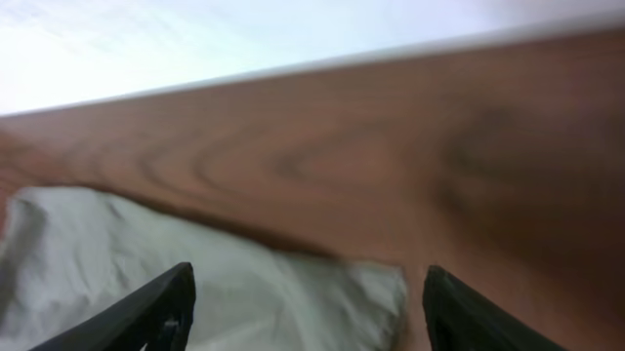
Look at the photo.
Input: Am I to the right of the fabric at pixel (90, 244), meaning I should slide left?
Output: yes
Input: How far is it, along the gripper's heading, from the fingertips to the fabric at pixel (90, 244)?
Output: 22.1 cm forward.
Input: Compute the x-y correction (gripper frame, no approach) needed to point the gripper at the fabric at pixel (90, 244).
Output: 25.4 cm left, 15.2 cm down.
